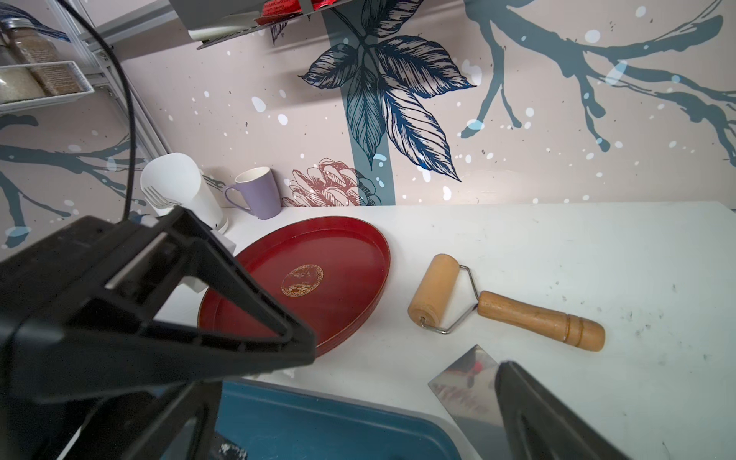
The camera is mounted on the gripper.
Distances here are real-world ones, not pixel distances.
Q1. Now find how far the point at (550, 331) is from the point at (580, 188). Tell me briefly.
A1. About 0.325 m.

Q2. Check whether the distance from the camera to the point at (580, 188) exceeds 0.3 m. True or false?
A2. true

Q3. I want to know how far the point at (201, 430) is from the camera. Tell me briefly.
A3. 0.084 m or so.

